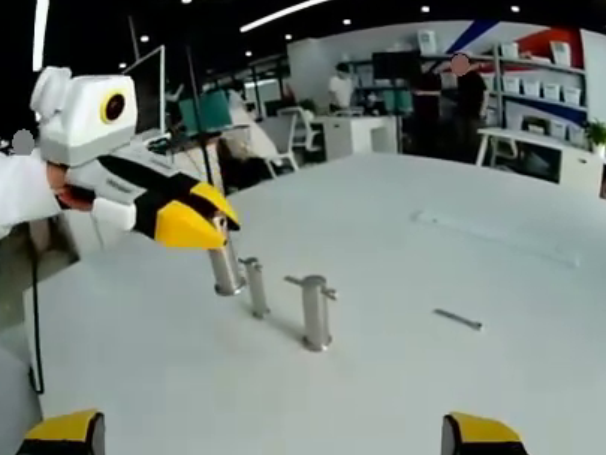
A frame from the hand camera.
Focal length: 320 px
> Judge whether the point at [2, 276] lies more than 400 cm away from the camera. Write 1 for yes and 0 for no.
0
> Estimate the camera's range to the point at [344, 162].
102.9 cm.
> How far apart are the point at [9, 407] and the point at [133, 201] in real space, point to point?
24.1 cm.
